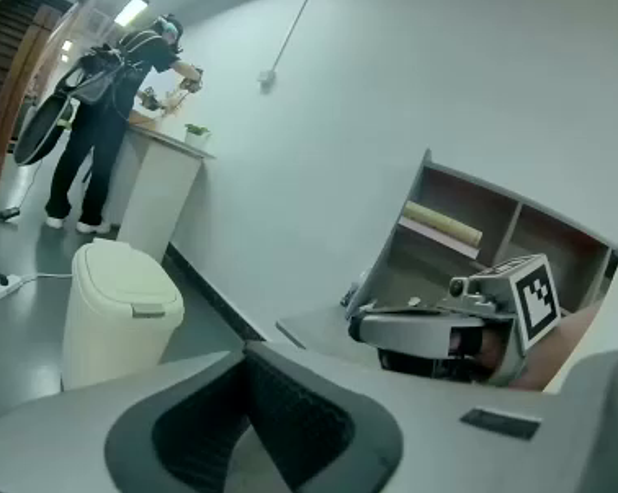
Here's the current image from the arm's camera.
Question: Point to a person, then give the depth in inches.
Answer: column 98, row 123, 36.3 inches

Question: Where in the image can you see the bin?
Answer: column 123, row 310

